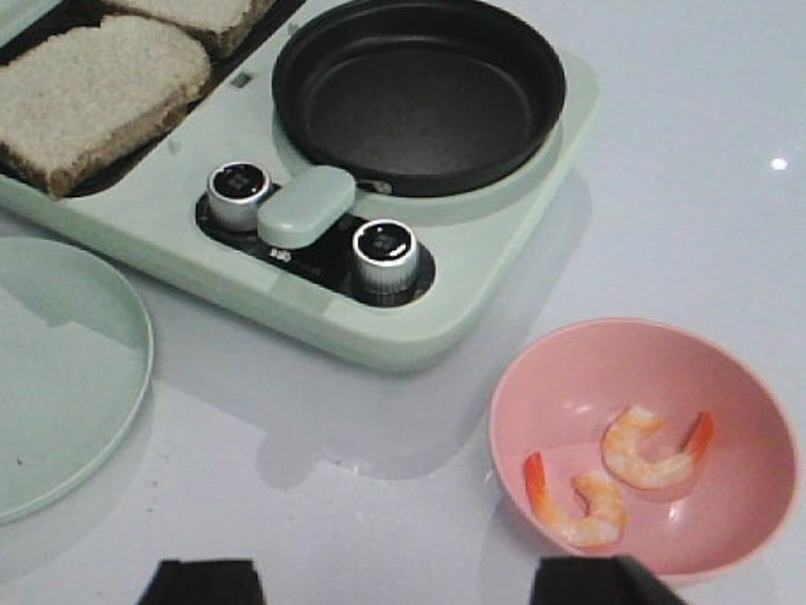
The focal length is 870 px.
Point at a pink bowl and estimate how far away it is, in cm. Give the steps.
Position in the image: (752, 500)
Edge pixels: (492, 405), (795, 486)
Apparent size = √((795 - 492)² + (486 - 405)²) = 314 px
Actual size ≈ 13.2 cm
Depth = focal length × actual size / apparent size = 870 × 13.2 / 314 = 36.6 cm
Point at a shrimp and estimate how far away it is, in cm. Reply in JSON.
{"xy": [619, 461], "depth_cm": 42.7}
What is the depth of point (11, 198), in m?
0.48
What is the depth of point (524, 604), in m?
0.40
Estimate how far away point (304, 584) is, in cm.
40.6
